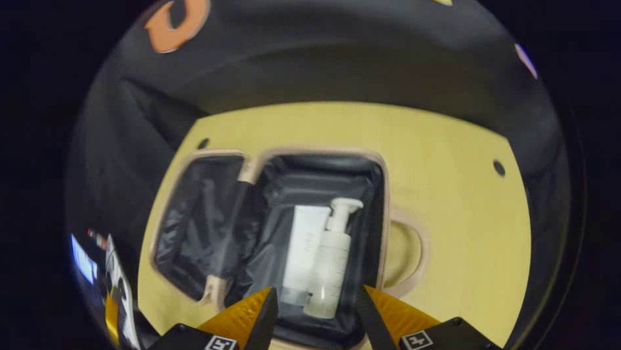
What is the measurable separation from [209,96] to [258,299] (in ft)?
2.024

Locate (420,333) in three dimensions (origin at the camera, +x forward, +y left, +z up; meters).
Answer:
(0.060, -0.049, -0.074)

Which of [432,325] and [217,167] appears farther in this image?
[217,167]

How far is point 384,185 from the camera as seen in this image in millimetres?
266

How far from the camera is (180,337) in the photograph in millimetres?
54

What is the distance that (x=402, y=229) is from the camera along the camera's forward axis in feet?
0.999

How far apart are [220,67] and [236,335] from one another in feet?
2.017

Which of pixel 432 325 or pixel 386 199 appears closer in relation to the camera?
pixel 432 325

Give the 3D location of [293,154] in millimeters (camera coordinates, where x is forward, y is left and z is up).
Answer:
(331, 25, 37)

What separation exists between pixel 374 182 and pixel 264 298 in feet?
0.785

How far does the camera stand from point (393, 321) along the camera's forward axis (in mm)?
80

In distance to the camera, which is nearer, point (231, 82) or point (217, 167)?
point (217, 167)

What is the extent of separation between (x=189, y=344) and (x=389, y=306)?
0.109m

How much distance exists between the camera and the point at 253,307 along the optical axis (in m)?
0.101

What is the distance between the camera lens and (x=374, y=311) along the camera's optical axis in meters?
0.097

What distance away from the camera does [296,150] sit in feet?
1.080

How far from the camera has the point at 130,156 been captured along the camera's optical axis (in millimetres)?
538

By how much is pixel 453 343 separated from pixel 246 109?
2.297 feet

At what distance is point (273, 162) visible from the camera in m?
0.349

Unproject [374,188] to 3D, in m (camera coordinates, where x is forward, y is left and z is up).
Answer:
(0.306, -0.092, -0.020)

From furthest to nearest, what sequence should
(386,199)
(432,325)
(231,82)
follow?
1. (231,82)
2. (386,199)
3. (432,325)

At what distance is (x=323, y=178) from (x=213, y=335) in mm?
298

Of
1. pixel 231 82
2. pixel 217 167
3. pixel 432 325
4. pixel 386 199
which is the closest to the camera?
pixel 432 325
